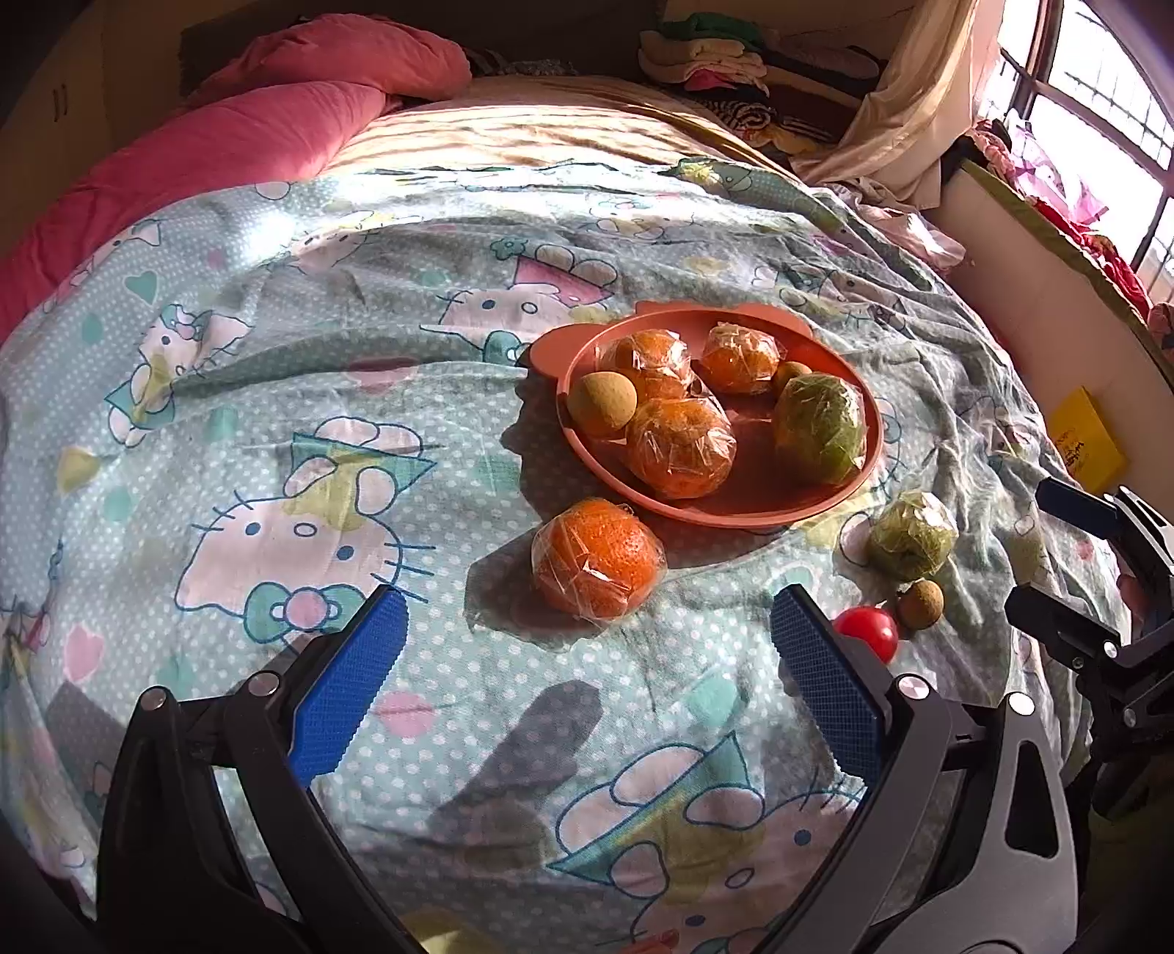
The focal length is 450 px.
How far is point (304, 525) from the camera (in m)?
0.150
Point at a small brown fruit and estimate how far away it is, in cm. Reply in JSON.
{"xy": [919, 604], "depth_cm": 15.2}
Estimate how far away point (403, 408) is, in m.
0.187
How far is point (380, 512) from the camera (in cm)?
15.8
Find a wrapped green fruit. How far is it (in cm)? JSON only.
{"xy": [820, 428], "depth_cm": 16.3}
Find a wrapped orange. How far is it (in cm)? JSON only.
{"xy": [596, 558], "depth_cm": 12.9}
